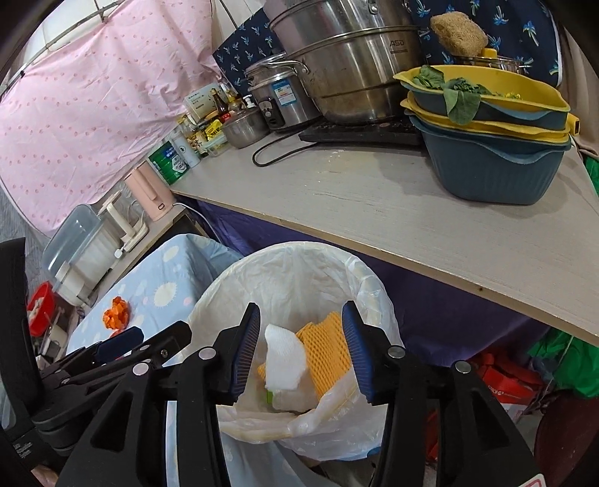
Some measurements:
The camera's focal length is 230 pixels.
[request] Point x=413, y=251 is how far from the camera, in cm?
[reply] 21.5 centimetres.
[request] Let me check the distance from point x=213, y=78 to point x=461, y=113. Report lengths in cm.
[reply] 135.0 centimetres.
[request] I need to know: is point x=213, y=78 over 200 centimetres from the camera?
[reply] No.
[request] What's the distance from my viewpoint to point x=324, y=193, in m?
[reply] 0.344 metres.
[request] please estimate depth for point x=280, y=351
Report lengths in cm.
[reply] 33.7 centimetres.
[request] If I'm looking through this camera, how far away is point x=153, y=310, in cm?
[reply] 37.7 centimetres.
